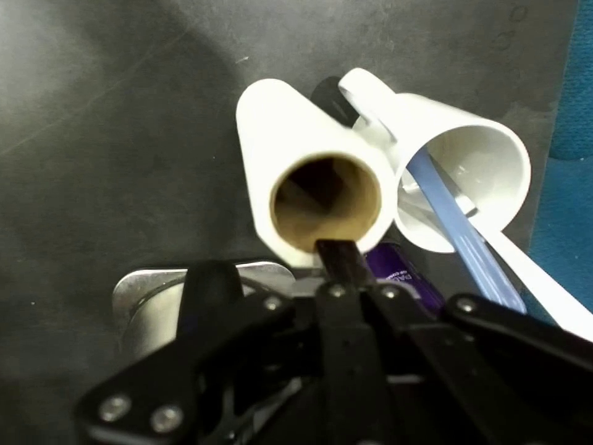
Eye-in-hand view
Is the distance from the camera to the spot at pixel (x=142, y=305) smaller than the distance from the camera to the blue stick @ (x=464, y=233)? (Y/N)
N.
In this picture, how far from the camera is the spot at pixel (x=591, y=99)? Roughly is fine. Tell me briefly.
Estimated at 95 cm.
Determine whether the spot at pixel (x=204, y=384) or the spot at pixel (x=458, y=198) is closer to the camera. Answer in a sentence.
The spot at pixel (x=204, y=384) sits closer.
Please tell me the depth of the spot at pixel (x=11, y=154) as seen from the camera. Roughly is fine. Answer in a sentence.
It's 33 cm away.
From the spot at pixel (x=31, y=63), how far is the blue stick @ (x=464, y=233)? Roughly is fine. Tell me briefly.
Best guess: 32 cm.
